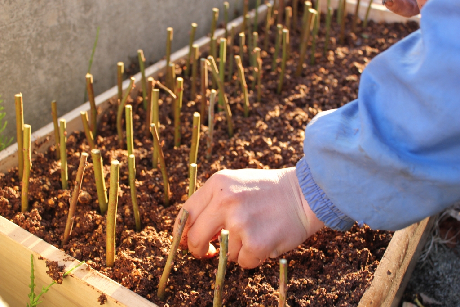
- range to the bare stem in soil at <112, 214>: 52.6 centimetres
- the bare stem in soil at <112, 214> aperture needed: 0.7 centimetres
